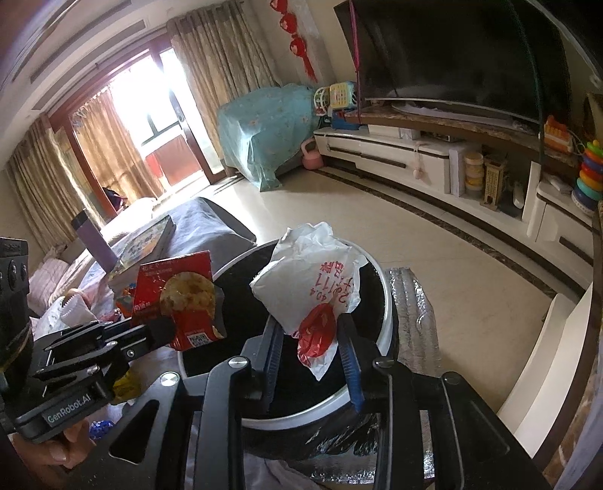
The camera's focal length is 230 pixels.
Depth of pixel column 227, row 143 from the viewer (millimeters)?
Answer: 1911 millimetres
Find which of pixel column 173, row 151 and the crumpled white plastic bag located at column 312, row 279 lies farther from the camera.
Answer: pixel column 173, row 151
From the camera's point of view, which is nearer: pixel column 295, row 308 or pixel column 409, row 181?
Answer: pixel column 295, row 308
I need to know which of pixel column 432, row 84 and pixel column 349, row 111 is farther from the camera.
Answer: pixel column 349, row 111
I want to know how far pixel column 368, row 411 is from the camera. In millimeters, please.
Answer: 66 millimetres
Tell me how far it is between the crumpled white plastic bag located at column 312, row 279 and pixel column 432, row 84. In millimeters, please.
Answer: 1147 millimetres
